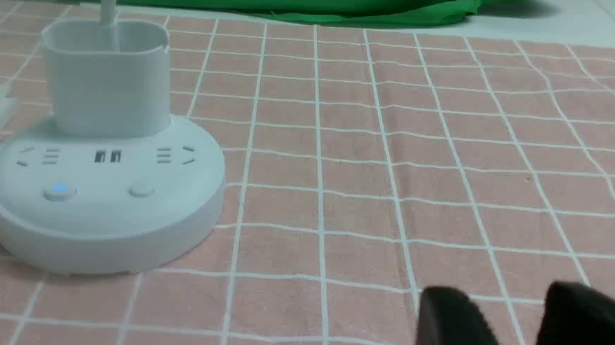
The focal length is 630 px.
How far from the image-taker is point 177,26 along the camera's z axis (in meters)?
0.56

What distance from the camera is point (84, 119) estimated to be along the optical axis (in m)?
0.37

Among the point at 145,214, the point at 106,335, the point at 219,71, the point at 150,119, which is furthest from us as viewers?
the point at 219,71

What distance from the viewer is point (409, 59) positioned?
0.55 m

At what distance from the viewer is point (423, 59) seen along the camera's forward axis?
0.56 metres

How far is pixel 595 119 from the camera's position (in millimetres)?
501

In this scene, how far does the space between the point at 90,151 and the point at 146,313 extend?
109mm

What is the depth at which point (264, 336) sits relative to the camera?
0.990 ft

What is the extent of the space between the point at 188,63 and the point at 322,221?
0.685 ft

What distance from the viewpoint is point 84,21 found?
0.35 m

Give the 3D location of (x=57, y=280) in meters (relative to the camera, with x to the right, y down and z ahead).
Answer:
(-0.126, 0.054, 0.313)

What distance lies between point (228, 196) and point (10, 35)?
0.905 ft

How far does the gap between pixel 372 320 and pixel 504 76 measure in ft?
1.00

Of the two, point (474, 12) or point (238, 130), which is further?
point (474, 12)

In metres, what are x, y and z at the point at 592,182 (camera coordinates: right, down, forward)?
(0.186, 0.007, 0.433)

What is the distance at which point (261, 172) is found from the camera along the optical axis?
15.80 inches

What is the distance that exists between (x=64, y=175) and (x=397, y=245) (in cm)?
18.9

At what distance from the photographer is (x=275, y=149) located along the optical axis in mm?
424

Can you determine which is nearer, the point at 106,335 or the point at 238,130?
the point at 106,335

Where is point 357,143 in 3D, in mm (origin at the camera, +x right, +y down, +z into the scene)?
(35, -20, 440)

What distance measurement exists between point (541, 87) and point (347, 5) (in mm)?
193

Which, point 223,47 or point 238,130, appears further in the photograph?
point 223,47

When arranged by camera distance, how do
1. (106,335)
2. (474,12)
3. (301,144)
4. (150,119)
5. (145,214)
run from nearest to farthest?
(106,335)
(145,214)
(150,119)
(301,144)
(474,12)
